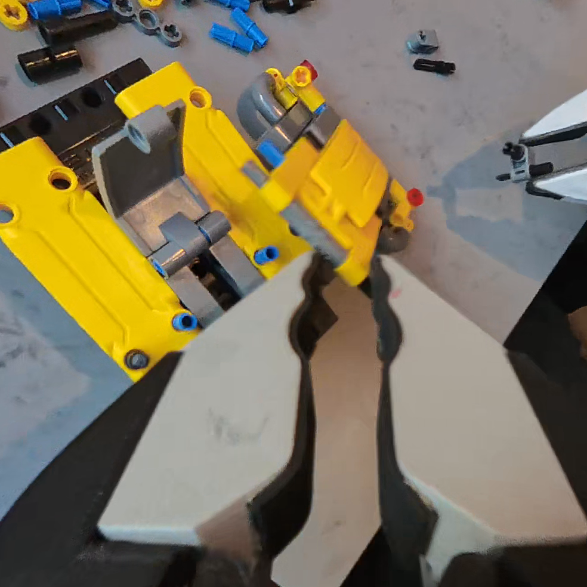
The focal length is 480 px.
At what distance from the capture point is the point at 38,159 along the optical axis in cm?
13.5

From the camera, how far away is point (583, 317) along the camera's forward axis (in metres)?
1.28

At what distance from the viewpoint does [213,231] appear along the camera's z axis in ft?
0.47

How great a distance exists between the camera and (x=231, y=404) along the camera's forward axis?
0.08 m

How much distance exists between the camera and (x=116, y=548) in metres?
0.07

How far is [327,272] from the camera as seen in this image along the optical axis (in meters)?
0.15

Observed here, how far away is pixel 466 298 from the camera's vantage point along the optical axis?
0.760 ft

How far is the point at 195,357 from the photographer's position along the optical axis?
3.77 inches

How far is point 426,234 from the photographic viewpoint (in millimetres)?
225
